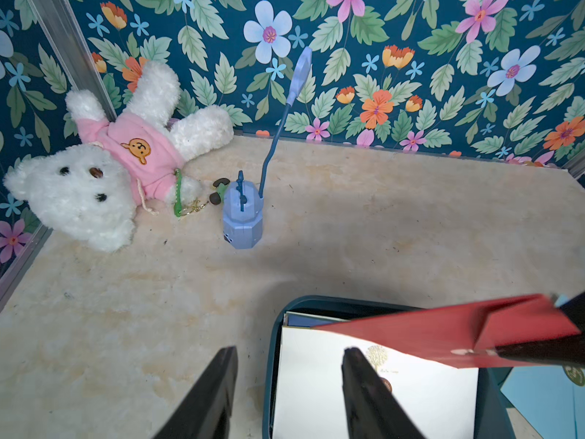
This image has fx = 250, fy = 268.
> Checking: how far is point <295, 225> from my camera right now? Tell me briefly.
0.435m.
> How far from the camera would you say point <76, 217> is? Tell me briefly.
About 0.318m from the camera.
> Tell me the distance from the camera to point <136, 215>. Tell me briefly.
0.407m.
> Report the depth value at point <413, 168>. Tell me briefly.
0.580m, roughly.
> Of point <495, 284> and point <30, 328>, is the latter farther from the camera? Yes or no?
No.
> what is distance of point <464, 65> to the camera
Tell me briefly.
Maybe 0.493m.
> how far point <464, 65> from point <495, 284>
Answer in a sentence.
I get 0.402m.
